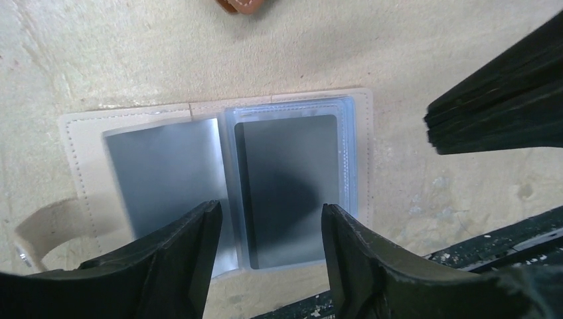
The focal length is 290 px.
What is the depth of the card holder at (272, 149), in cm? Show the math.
True span ≈ 12.9 cm
Edges: (123, 205), (356, 176)
Span in the image = sqrt((356 - 123)^2 + (205 - 176)^2) = 235 px
Distance = focal length * true span / span in the image = 290 * 12.9 / 235 = 15.9 cm
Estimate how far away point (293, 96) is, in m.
0.16
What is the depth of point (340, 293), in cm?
10.3
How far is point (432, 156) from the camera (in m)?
0.19
